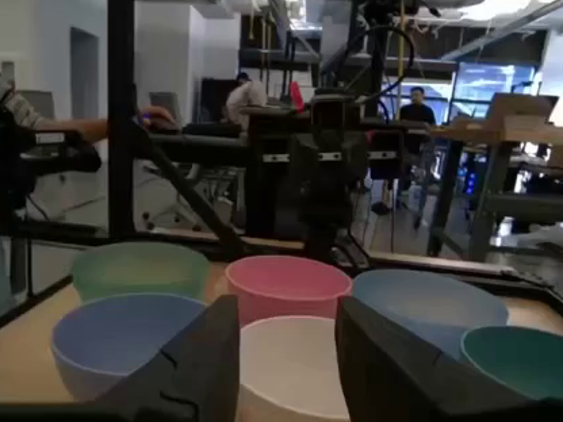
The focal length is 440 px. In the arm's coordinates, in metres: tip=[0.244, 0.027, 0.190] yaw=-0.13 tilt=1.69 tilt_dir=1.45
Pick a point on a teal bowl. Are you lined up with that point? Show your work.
Teal bowl: pixel (547, 365)
Spot straight below the gripper: below the image
Offset right in the image ≈ 0.296 m
Offset up in the image ≈ 0.275 m
Image right, in the arm's axes = (cos(yaw), sin(yaw)) = (cos(-0.13), sin(-0.13)) = (0.992, -0.130)
Image up, in the arm's axes = (-sin(yaw), cos(yaw)) = (0.130, 0.992)
Move = offset right · image right + offset up · image up = 0.296 · (0.992, -0.130) + 0.275 · (0.130, 0.992) = (0.329, 0.234) m
Target = tip + move = (0.244, 0.027) + (0.329, 0.234) = (0.573, 0.261) m
Distance to move = √(0.329² + 0.234²) = 0.404 m
Lined up (within 0.02 m)? 0.404 ≥ 0.02, so no
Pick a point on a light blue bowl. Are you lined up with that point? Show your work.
Light blue bowl: pixel (114, 333)
Spot straight below the gripper: below the image
Offset right in the image ≈ -0.118 m
Offset up in the image ≈ 0.292 m
Image right, in the arm's axes = (cos(yaw), sin(yaw)) = (cos(-0.13), sin(-0.13)) = (0.992, -0.130)
Image up, in the arm's axes = (-sin(yaw), cos(yaw)) = (0.130, 0.992)
Move = offset right · image right + offset up · image up = -0.118 · (0.992, -0.130) + 0.292 · (0.130, 0.992) = (-0.079, 0.305) m
Target = tip + move = (0.244, 0.027) + (-0.079, 0.305) = (0.165, 0.332) m
Distance to move = √((-0.079)² + 0.305²) = 0.315 m
Lined up (within 0.02 m)? 0.315 ≥ 0.02, so no
